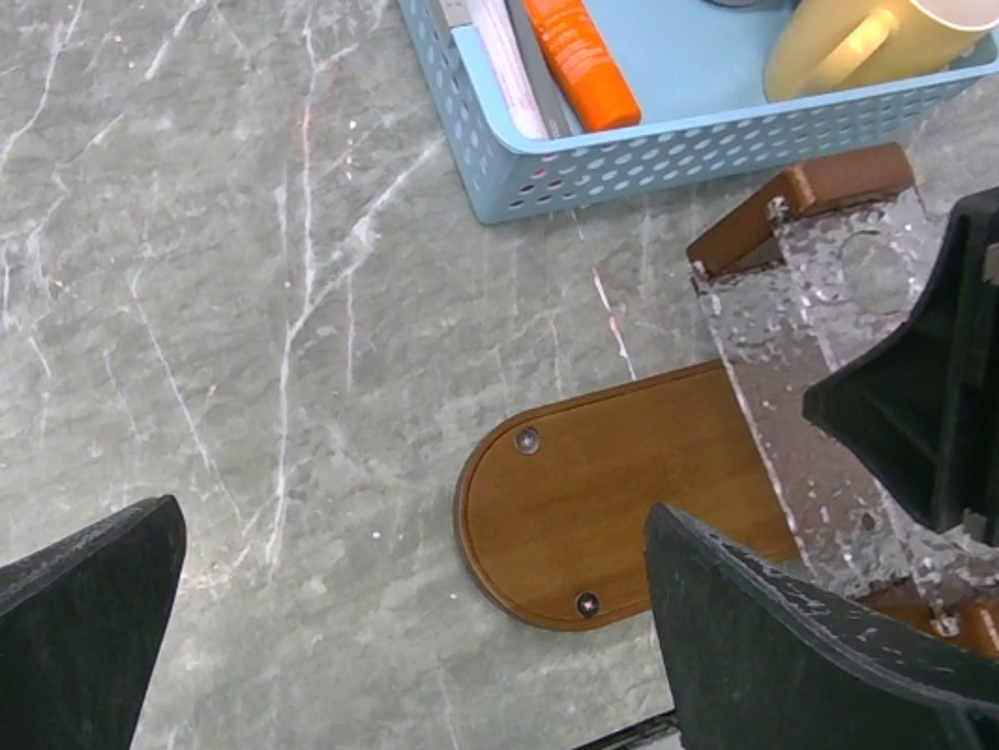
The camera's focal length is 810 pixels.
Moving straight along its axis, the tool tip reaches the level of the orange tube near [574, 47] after 34.0 cm.
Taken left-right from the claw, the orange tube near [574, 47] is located 7.1 cm right.
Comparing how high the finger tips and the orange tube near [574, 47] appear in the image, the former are lower.
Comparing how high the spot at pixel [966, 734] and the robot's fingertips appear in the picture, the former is lower.
